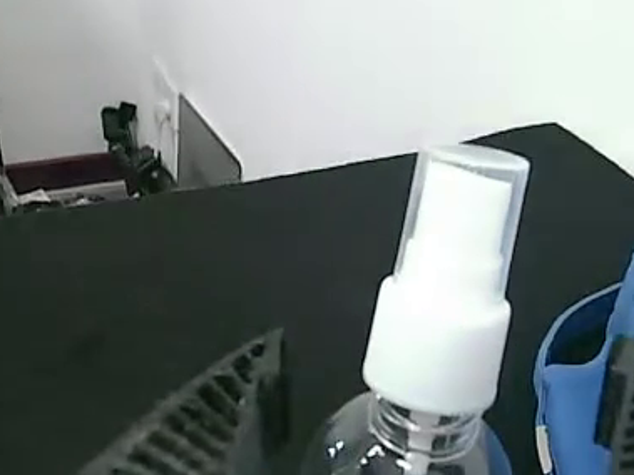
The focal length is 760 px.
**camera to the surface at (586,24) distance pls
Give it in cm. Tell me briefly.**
Along the camera's viewing axis, the surface at (586,24) is 45.7 cm out.

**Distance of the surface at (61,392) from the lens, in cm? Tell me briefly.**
The surface at (61,392) sits 26.4 cm from the camera.

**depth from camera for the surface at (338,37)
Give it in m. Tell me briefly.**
From the lens, the surface at (338,37) is about 0.720 m away.

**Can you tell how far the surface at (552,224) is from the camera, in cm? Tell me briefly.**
From where the picture was taken, the surface at (552,224) is about 36.9 cm away.

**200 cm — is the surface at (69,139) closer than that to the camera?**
Yes

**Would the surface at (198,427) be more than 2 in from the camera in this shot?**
Yes

